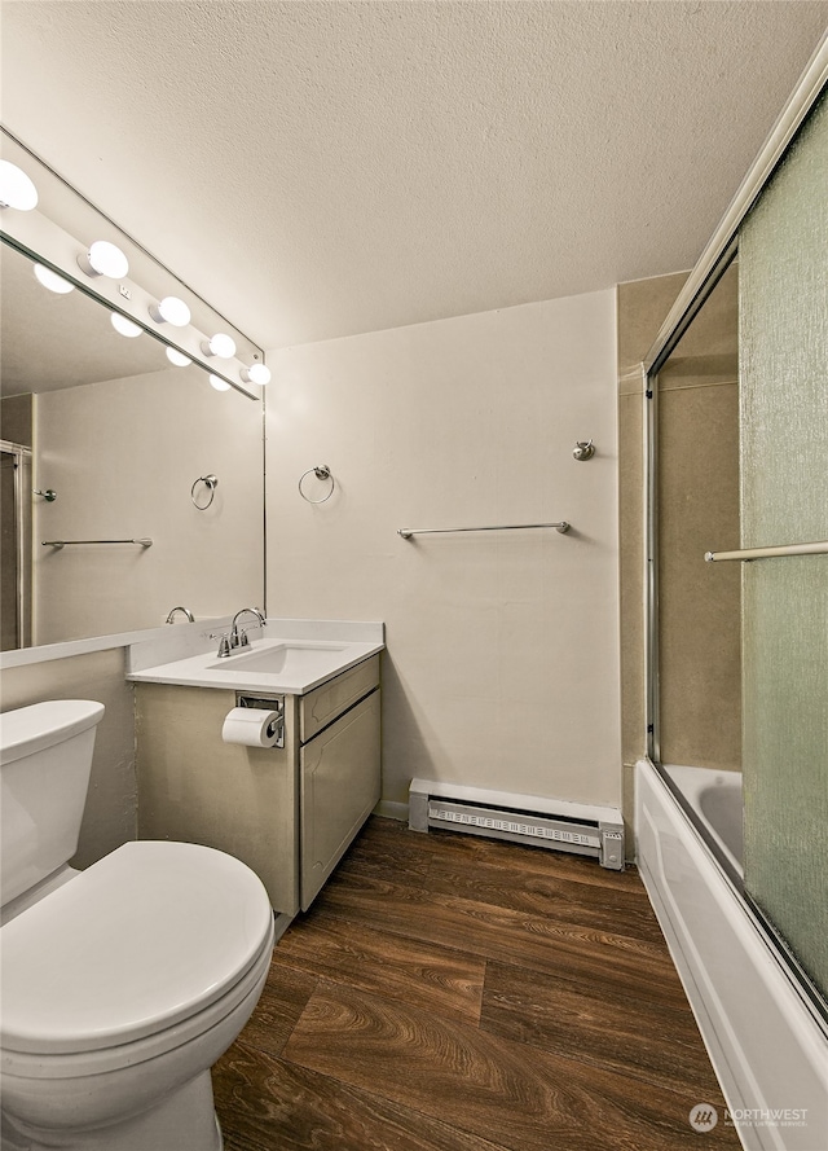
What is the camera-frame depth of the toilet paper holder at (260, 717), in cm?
127.7
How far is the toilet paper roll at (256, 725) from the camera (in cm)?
121.3
